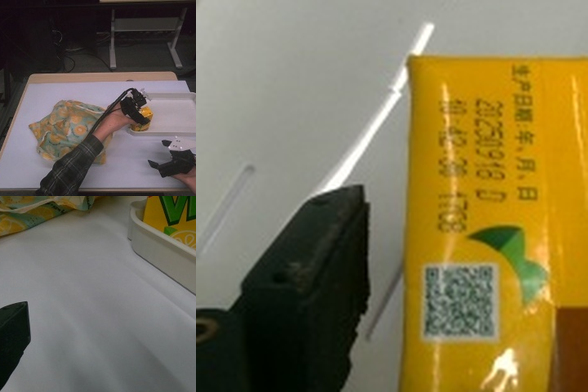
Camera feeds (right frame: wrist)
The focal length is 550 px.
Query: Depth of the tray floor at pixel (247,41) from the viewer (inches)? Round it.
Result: The camera is 9 inches from the tray floor at pixel (247,41).
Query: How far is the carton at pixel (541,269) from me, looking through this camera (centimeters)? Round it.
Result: Looks like 7 centimeters.
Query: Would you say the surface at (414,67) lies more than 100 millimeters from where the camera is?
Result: No
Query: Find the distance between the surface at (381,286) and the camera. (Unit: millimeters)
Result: Maybe 184 millimeters.
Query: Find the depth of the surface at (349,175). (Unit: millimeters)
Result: I'd estimate 198 millimeters.
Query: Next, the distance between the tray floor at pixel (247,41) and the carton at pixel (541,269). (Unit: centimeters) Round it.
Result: ~18 centimeters
